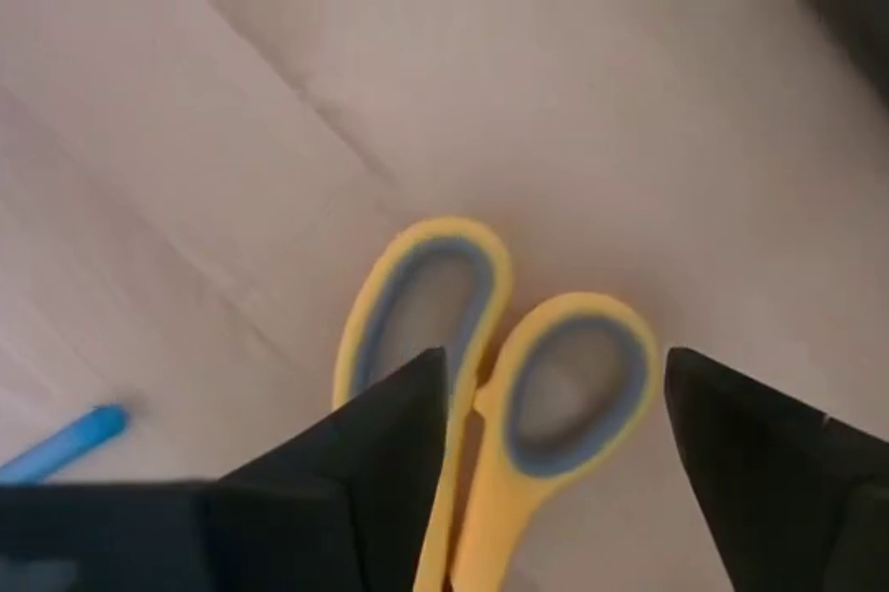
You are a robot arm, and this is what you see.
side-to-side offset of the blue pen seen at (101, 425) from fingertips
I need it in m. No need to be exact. Should be 0.12 m left.
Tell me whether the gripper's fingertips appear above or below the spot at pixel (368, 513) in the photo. The gripper's fingertips appear above the spot at pixel (368, 513) in the photo.
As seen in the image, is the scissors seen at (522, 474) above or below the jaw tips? In the image, the scissors seen at (522, 474) is below the jaw tips.
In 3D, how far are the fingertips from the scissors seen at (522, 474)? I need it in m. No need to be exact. 0.05 m from the fingertips.
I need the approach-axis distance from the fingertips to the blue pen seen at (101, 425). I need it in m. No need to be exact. About 0.02 m.
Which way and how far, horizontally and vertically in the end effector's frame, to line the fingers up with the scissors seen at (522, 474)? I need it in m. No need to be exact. Move 0.01 m left and 0.04 m down.
